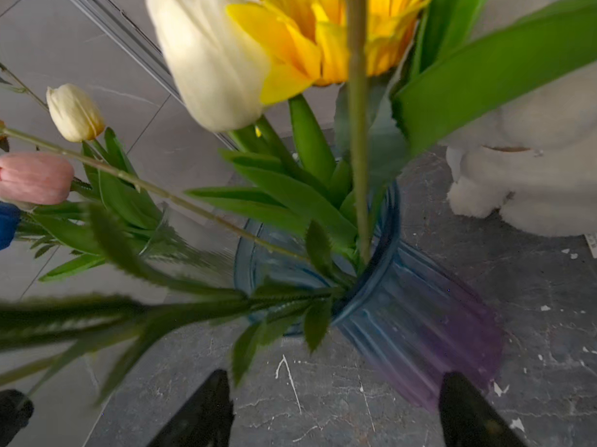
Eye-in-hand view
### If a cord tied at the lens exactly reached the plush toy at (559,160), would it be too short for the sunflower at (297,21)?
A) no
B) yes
A) no

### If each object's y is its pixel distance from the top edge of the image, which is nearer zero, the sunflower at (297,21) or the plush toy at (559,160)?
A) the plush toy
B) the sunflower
B) the sunflower

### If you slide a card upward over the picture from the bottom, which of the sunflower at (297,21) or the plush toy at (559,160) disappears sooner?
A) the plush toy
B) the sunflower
A) the plush toy

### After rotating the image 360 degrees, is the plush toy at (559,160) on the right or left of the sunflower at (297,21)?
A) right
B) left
A) right

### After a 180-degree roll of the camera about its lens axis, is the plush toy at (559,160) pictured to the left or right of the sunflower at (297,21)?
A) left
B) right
A) left

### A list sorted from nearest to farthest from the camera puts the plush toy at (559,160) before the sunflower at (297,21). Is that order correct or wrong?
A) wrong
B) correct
A) wrong

